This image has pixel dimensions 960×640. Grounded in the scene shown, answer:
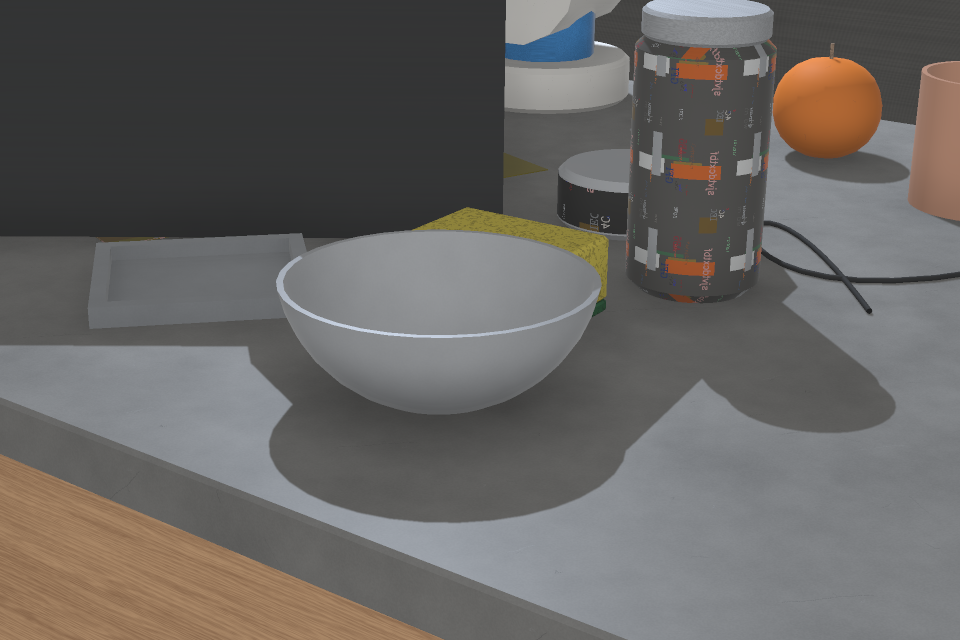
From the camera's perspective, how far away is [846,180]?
1.042 m

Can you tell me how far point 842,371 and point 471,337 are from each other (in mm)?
203

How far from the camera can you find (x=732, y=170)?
0.790m

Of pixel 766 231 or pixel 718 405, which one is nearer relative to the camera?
pixel 718 405

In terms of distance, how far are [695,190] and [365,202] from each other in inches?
8.23

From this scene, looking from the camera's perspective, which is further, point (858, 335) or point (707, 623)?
point (858, 335)

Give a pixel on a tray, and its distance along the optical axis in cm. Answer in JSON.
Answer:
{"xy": [189, 280], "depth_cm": 83.6}

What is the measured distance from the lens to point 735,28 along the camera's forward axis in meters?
0.766

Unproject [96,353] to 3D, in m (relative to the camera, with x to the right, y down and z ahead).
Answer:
(-0.182, 0.016, 0.747)

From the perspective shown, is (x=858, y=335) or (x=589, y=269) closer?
(x=589, y=269)

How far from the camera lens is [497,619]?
549mm

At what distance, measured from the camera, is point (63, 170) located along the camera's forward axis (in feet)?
2.945

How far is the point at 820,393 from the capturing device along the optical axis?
0.710 metres

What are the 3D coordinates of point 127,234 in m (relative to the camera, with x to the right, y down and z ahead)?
(-0.204, -0.050, 0.912)

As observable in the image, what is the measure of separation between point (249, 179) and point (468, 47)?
0.147 metres

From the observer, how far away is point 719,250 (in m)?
0.803

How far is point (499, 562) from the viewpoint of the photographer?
56.5cm

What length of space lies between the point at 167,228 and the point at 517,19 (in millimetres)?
397
